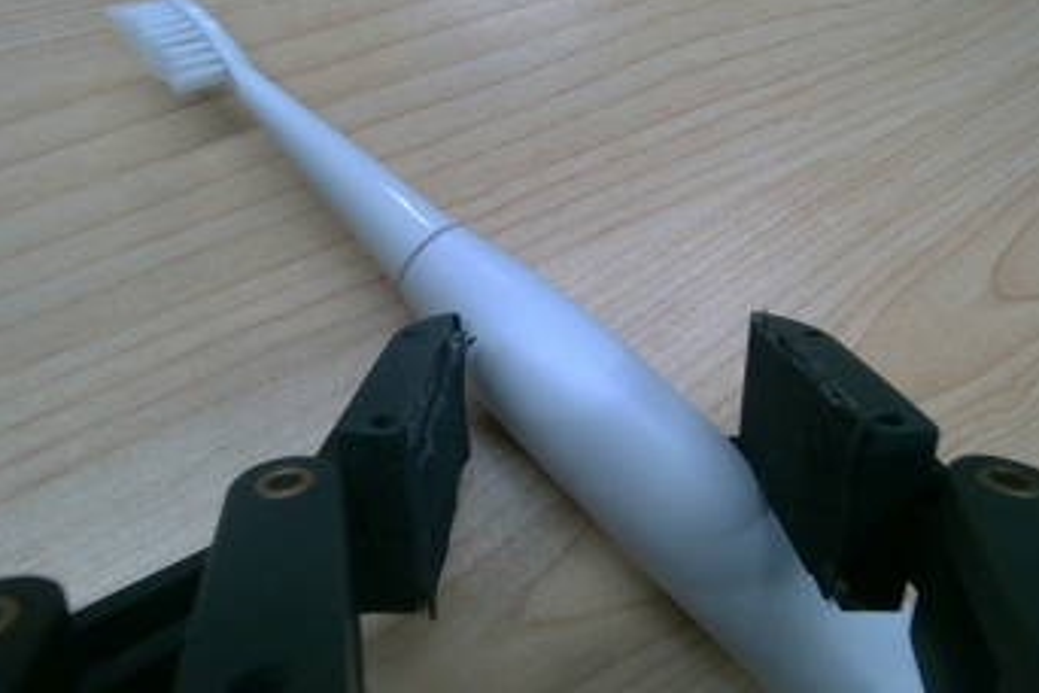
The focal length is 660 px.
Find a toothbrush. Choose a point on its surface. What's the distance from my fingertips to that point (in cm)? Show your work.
Where the fingertips would meet: at (594, 372), depth ≈ 11.4 cm
Toothbrush: at (642, 460), depth ≈ 8.9 cm
Forward = object depth - fingertip depth = 8.9 - 11.4 = -2.5 cm
Right of the fingertips ≈ 0.4 cm
Down from the fingertips ≈ 1.0 cm
Distance = sqrt(forward^2 + right^2 + down^2) = sqrt((-2.5)^2 + 0.4^2 + 1.0^2) = 2.7 cm
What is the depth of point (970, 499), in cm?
6.3
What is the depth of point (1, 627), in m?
0.051
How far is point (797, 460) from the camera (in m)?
0.081
